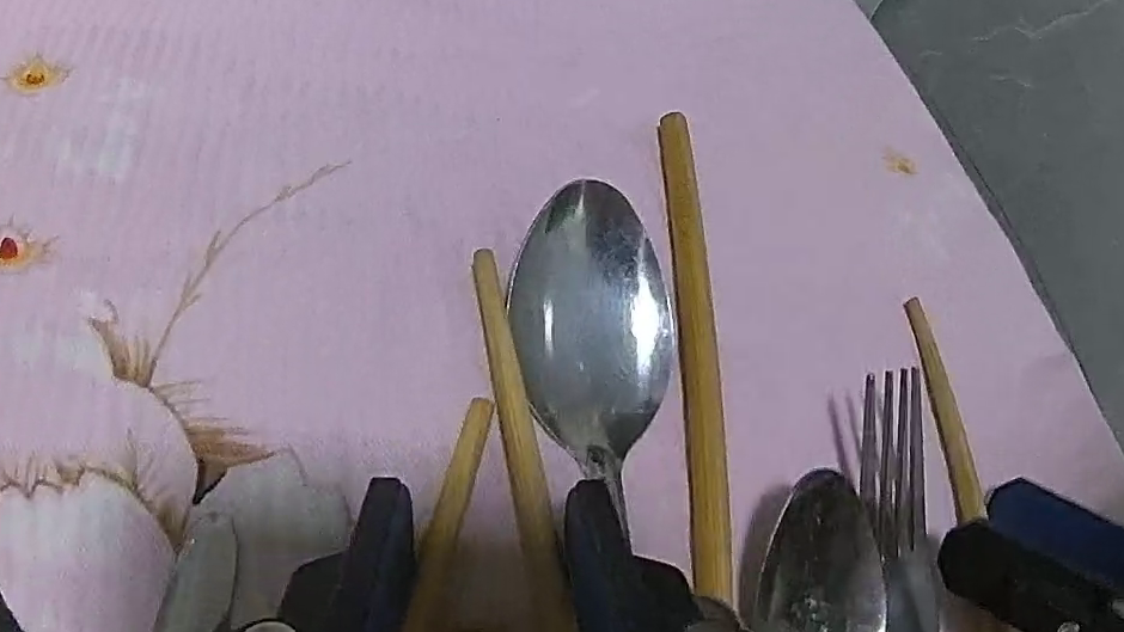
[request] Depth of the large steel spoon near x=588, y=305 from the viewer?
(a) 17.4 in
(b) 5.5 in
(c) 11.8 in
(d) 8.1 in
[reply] b
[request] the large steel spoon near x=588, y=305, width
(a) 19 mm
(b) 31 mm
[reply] b
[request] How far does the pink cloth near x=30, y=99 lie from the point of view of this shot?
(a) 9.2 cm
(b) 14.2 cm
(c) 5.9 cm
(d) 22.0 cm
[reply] b
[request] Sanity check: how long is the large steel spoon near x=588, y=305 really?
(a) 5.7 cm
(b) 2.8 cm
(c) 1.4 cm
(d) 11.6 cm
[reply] a
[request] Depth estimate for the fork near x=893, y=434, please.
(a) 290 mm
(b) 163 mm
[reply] b
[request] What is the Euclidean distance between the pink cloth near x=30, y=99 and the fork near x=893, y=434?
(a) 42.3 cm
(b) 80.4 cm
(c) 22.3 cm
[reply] c
